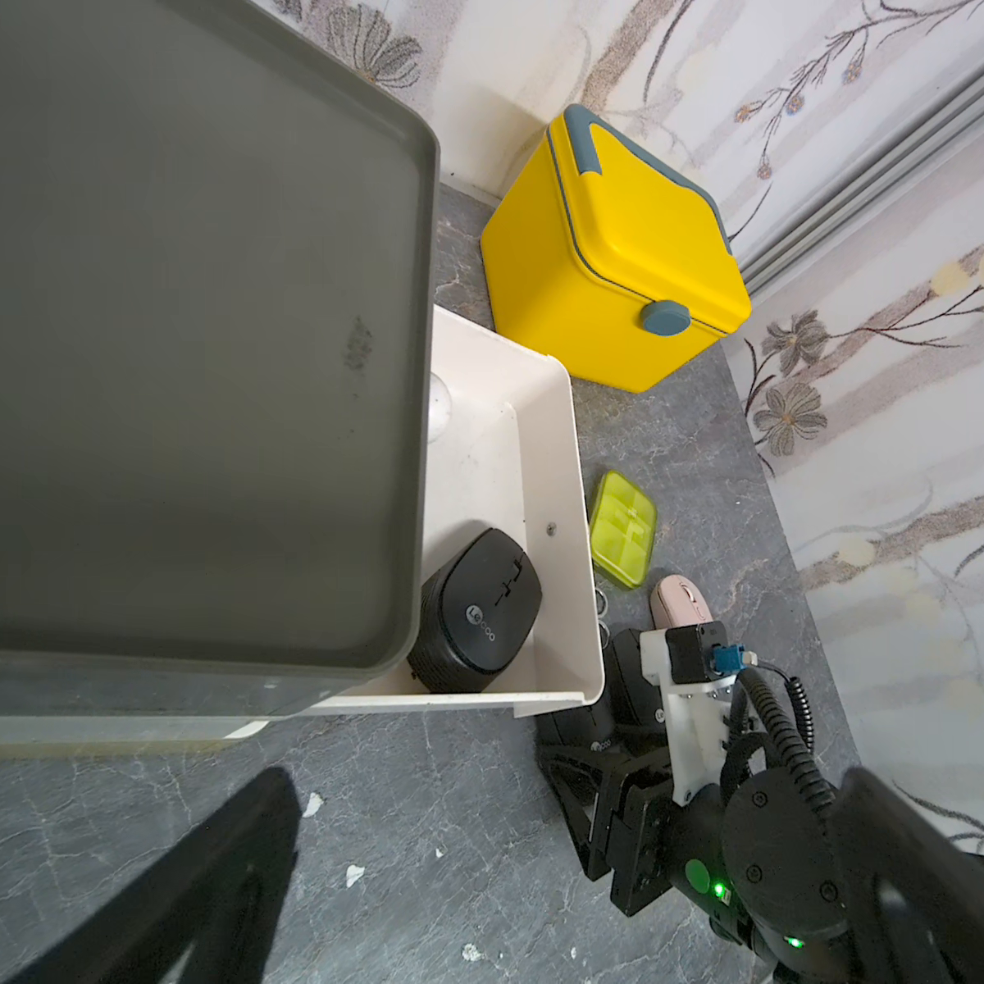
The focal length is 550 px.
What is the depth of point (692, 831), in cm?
29.2
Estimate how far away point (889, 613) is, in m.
0.734
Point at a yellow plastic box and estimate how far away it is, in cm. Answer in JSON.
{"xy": [614, 281], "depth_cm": 44.4}
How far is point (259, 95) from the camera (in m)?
0.176
